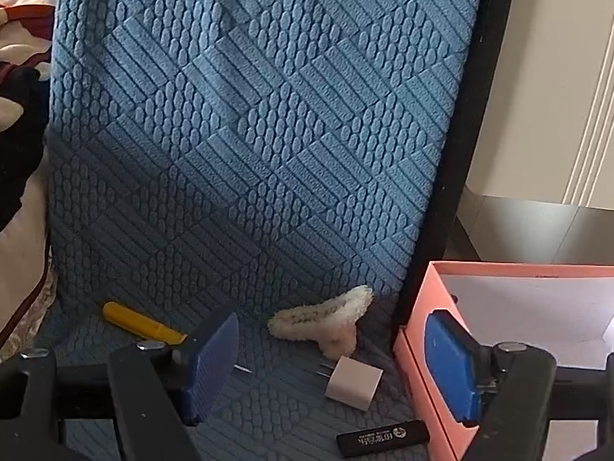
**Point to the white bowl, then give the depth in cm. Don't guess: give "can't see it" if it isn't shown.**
can't see it

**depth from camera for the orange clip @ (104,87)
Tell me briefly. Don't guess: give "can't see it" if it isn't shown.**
can't see it

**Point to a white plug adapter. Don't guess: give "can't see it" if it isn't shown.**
(353,380)

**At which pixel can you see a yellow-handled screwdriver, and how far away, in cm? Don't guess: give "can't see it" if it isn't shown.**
(139,321), 47.6 centimetres

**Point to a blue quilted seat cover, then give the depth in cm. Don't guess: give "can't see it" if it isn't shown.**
(263,36), 42.0 centimetres

